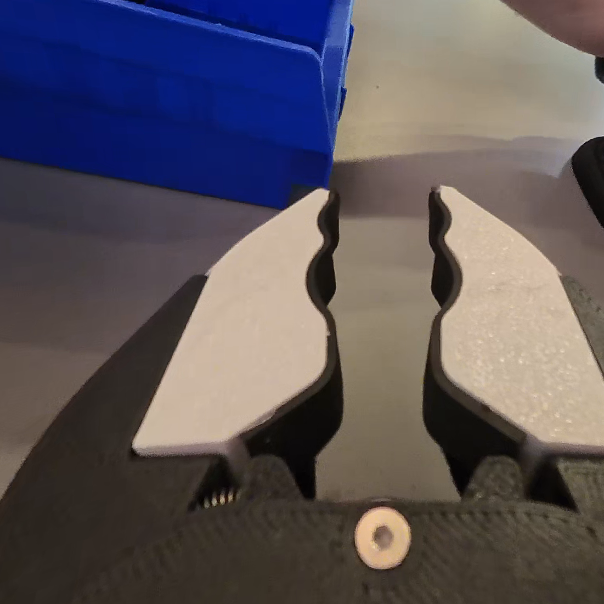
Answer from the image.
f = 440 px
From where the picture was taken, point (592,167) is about 28.1 cm away.
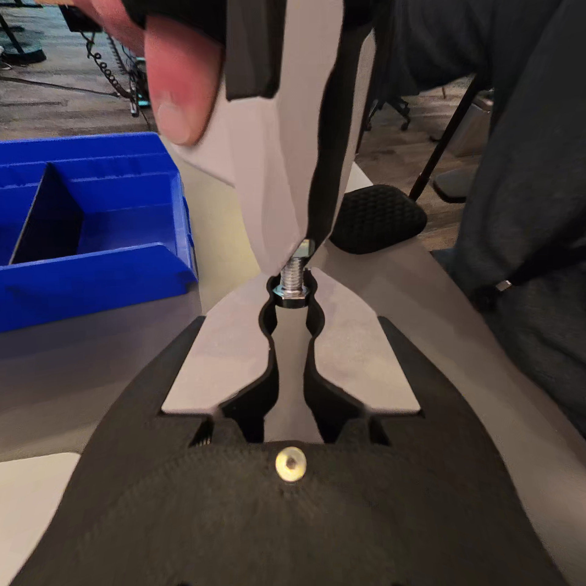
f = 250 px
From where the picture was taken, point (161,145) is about 34.0 cm away.
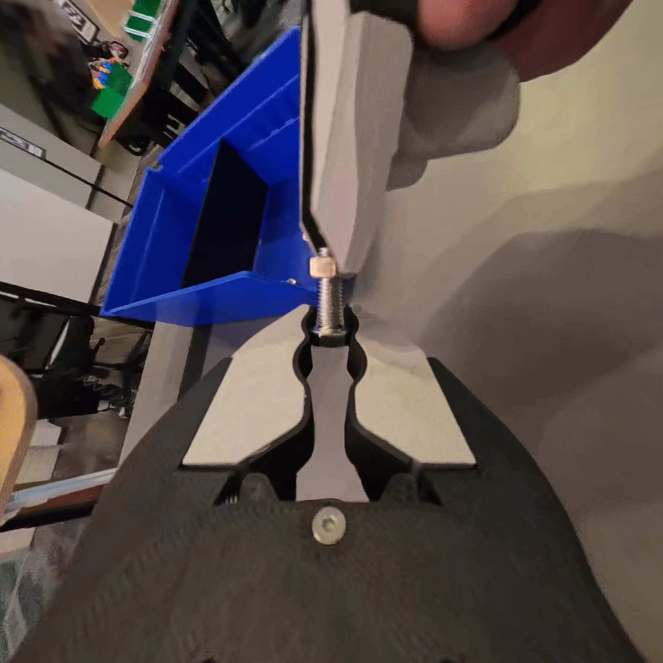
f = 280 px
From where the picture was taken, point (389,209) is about 24.5 cm away.
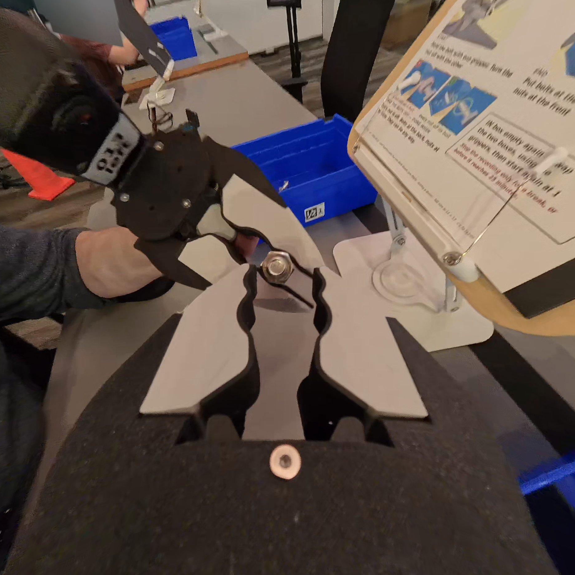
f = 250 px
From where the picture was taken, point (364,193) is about 48.2 cm away.
